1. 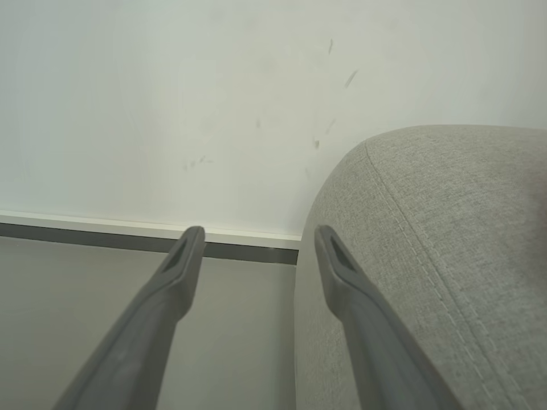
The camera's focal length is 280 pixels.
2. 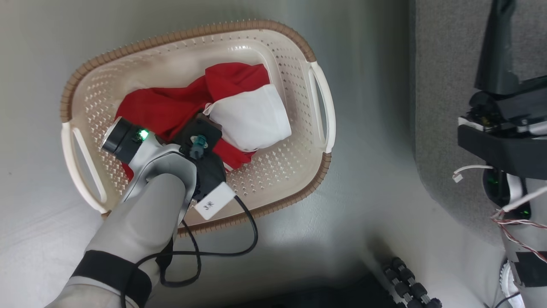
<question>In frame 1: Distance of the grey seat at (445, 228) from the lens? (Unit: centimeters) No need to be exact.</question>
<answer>13 cm</answer>
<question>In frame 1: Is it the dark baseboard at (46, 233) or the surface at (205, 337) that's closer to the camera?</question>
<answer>the surface at (205, 337)</answer>
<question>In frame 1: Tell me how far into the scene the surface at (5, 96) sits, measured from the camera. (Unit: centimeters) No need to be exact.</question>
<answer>40 cm</answer>
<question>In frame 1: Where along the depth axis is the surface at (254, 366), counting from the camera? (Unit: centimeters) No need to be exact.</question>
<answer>37 cm</answer>
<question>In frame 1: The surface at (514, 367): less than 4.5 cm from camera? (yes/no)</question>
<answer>no</answer>
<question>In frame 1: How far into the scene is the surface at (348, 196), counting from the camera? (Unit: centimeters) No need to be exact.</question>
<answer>21 cm</answer>
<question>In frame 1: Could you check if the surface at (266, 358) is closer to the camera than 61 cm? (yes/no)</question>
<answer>yes</answer>
